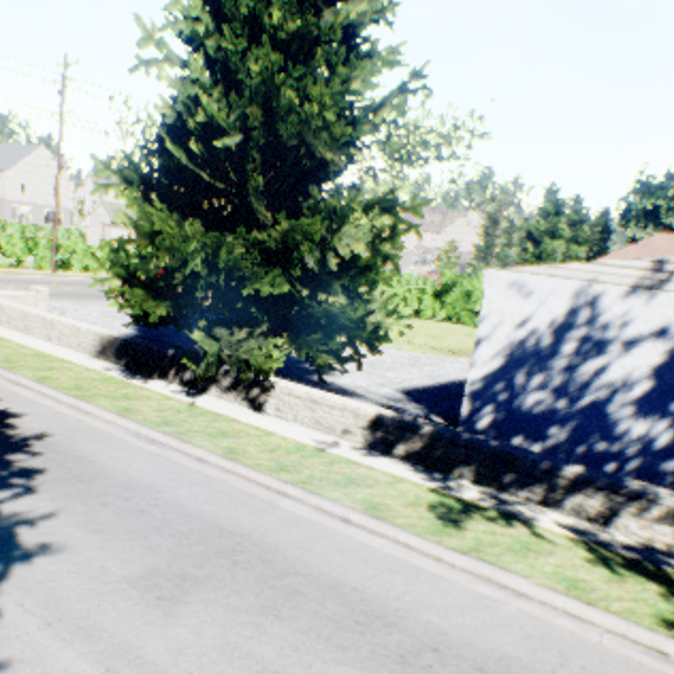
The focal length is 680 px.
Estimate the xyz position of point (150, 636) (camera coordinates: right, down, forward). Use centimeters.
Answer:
(-163, 262, 562)

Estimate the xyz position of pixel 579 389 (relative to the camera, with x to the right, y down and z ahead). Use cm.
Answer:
(464, 107, 1384)

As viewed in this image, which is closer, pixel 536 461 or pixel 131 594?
pixel 131 594

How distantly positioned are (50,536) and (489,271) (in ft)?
34.5

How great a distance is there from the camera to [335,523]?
8.89 meters

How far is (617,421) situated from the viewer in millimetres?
13460

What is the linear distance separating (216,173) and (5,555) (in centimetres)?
916

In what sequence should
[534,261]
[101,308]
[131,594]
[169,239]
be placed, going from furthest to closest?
[534,261]
[101,308]
[169,239]
[131,594]

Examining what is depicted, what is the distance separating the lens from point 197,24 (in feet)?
43.0

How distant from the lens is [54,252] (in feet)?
127

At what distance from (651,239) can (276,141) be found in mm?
48351

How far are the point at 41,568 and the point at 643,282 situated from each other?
1134 cm

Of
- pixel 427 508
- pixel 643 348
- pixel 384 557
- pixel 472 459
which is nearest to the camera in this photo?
pixel 384 557

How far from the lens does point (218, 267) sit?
1318 cm

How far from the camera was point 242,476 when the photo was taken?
10033 millimetres

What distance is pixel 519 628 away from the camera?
6.98 m

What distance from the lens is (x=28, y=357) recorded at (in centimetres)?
1547

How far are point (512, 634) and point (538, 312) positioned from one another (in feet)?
27.8

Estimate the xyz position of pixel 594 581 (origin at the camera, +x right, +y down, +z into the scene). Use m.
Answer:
(2.98, 2.89, 8.18)

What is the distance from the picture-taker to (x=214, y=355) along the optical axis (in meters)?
13.5

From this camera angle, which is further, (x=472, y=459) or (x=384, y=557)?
(x=472, y=459)

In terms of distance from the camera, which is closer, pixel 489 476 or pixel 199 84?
pixel 489 476

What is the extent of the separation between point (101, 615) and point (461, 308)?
3840cm
